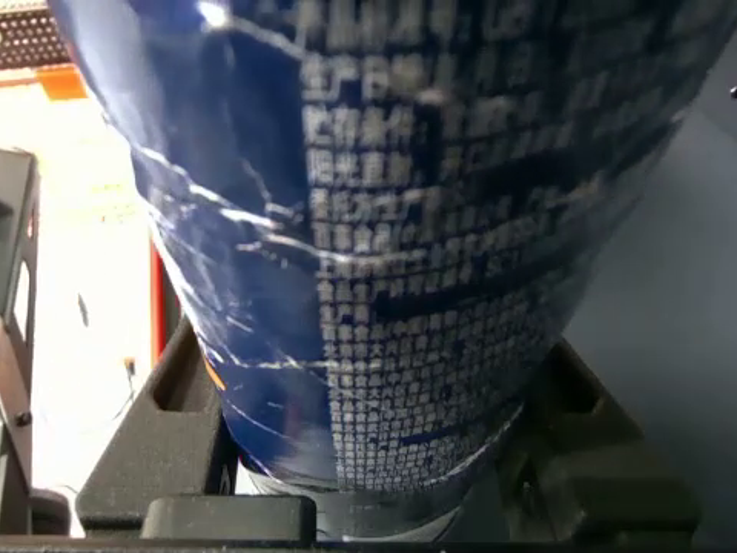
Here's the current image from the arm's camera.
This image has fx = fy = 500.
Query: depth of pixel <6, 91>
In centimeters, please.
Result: 57cm.
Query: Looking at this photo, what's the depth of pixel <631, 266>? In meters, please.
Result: 0.24m.
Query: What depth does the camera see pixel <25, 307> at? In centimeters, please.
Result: 37cm.
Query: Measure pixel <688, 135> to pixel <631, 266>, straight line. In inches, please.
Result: 4in.
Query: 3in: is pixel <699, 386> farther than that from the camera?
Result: Yes.
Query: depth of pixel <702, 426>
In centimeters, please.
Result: 20cm.
